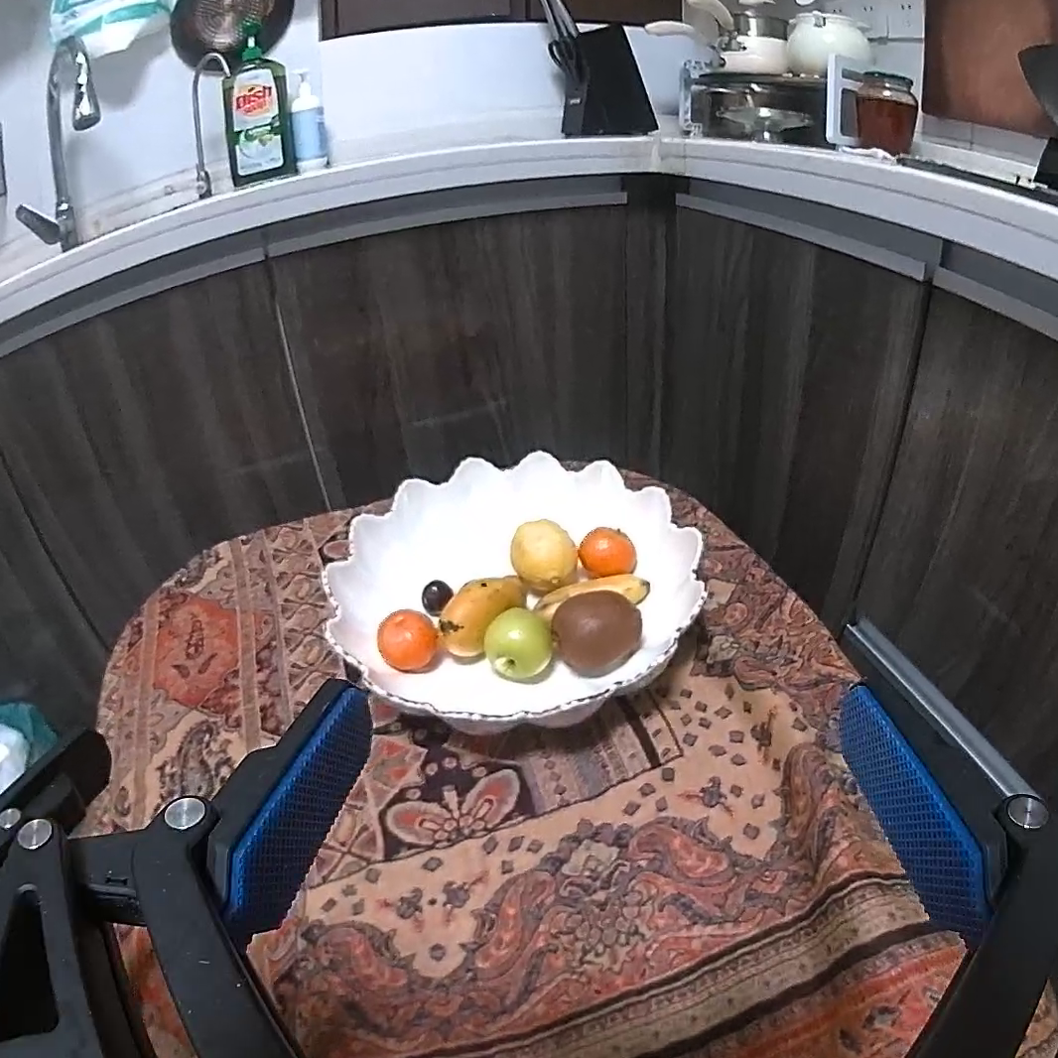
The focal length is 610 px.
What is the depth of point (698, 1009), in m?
0.237
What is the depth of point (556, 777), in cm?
36.7
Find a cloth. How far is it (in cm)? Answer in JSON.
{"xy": [647, 907], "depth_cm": 29.1}
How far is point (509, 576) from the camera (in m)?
0.493
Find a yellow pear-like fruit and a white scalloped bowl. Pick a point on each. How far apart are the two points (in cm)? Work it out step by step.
Yellow pear-like fruit: pixel (543, 553), depth ≈ 47.3 cm
White scalloped bowl: pixel (449, 530), depth ≈ 53.2 cm
Offset in the image plane ≈ 9.2 cm
Depth offset = 53.2 - 47.3 = 5.9 cm
Straight-line distance = sqrt(offset in the image plane^2 + depth offset^2) = sqrt(9.2^2 + 5.9^2) = 10.9 cm
